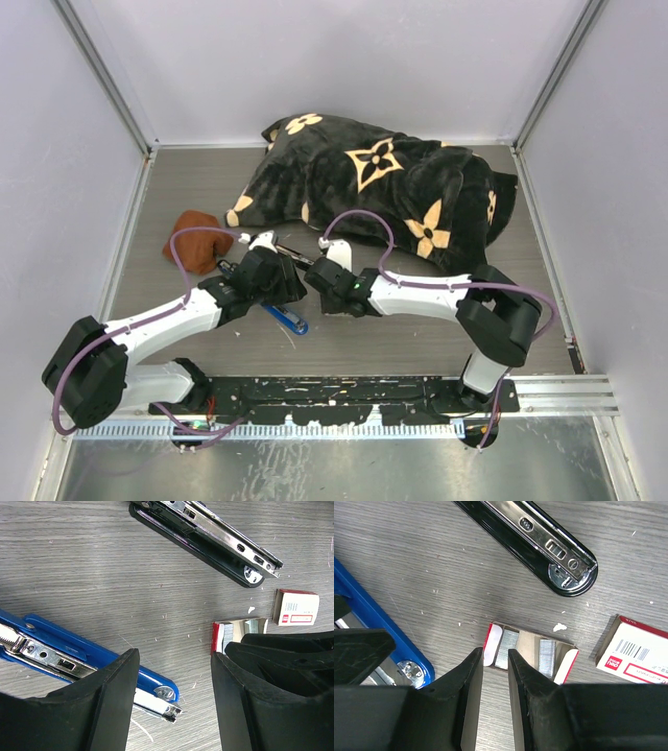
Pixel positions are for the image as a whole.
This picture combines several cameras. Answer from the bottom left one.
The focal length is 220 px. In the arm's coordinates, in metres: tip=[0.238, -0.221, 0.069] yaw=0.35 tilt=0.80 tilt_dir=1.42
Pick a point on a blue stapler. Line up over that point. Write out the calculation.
Blue stapler: at (61, 653)
Going straight down, the gripper lands at: (146, 636)
Offset right in the image ≈ -0.070 m
Offset up in the image ≈ 0.001 m
Image right, in the arm's axes = (cos(yaw), sin(yaw)) = (cos(0.35), sin(0.35)) = (0.939, 0.343)
Image up, in the arm's axes = (-sin(yaw), cos(yaw)) = (-0.343, 0.939)
Move = offset right * image right + offset up * image up = -0.070 * (0.939, 0.343) + 0.001 * (-0.343, 0.939) = (-0.066, -0.023) m
Target = tip + move = (0.238, -0.221) + (-0.066, -0.023) = (0.172, -0.244) m
Length of the move = sqrt((-0.066)^2 + (-0.023)^2) = 0.070 m
Lined up before the move (within 0.02 m)? 0.070 >= 0.02, so no
